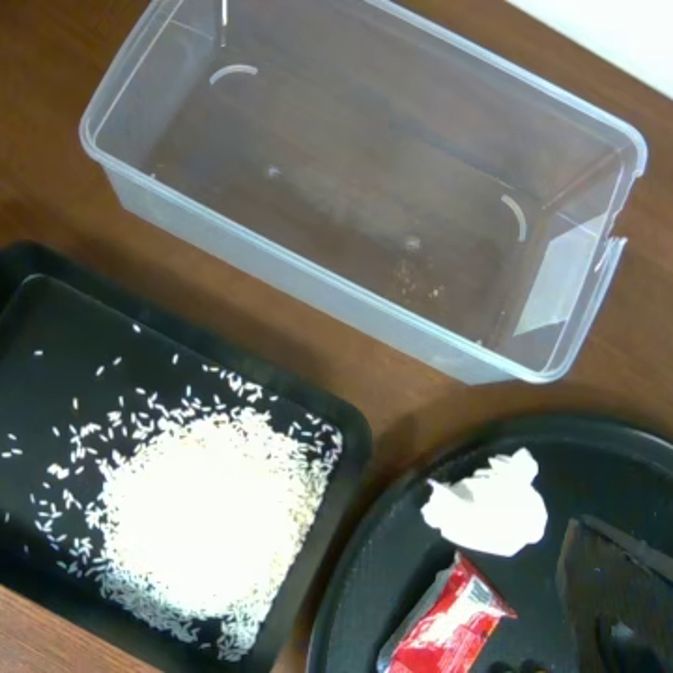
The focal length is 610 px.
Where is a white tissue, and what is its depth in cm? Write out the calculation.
Location: (486, 513)
Endpoints: (438, 530), (538, 492)
Span in pixels = √((538 − 438)² + (530 − 492)²) = 107 px
Physical span ≈ 6.6 cm
Depth = focal length × physical span ÷ span in pixels = 610 × 6.6 ÷ 107 = 37.6 cm
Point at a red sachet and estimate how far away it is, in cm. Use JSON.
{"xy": [438, 642], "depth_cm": 38.3}
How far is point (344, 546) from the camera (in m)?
0.406
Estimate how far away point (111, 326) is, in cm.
41.9
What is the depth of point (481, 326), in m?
0.450
